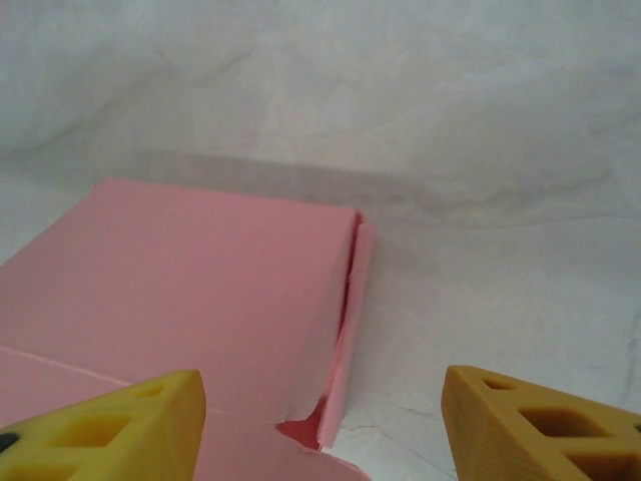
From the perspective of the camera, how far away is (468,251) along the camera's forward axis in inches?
8.02

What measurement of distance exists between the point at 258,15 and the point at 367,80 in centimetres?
8.9

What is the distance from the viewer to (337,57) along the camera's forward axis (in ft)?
0.779

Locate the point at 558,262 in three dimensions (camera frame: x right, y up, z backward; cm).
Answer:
(12.0, -1.0, -19.3)

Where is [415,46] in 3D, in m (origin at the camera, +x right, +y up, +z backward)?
(0.058, 0.113, -0.226)

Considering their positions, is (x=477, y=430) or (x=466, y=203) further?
(x=466, y=203)

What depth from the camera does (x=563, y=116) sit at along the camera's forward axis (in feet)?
0.661

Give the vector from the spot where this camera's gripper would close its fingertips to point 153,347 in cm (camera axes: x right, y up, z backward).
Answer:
(-5.9, -0.2, -4.6)

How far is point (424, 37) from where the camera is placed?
0.226 metres

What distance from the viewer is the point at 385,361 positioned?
20.6 centimetres

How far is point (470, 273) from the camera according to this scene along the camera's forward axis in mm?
202

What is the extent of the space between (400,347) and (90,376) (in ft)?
0.463

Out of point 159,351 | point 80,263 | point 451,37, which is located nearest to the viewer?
point 159,351

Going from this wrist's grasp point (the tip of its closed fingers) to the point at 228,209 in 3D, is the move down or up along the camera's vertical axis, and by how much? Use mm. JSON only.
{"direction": "up", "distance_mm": 50}

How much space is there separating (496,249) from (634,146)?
0.270 ft

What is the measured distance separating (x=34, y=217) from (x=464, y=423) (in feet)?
1.014

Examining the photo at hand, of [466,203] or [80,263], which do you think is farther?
[466,203]

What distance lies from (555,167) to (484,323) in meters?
0.087

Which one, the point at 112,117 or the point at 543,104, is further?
the point at 112,117

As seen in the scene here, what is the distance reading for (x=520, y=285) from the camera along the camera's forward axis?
0.195 m

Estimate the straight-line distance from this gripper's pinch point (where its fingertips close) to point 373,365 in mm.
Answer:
122

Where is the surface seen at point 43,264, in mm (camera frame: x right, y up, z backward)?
(-119, -10, -171)

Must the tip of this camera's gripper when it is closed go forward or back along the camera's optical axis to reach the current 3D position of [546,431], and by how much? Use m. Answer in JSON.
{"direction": "back", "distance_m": 0.021}

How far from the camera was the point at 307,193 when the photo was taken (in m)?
0.230

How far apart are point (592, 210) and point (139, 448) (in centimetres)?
21.5

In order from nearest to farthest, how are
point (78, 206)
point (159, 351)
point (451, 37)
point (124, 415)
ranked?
point (124, 415) < point (159, 351) < point (78, 206) < point (451, 37)

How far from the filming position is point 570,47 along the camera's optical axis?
0.205 meters
